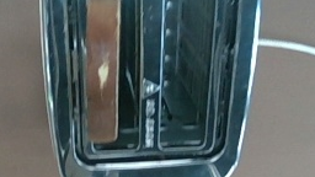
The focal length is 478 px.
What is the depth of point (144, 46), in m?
0.344
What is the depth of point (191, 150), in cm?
38.1
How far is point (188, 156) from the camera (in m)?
0.381
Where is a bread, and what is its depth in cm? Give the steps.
Location: (101, 60)
Endpoints: (86, 61), (119, 62)
Apparent size = √((119 − 86)² + (62 − 61)²) = 33 px
Physical size ≈ 2.3 cm
Depth = focal length × physical size ÷ apparent size = 478 × 2.3 ÷ 33 = 33.3 cm
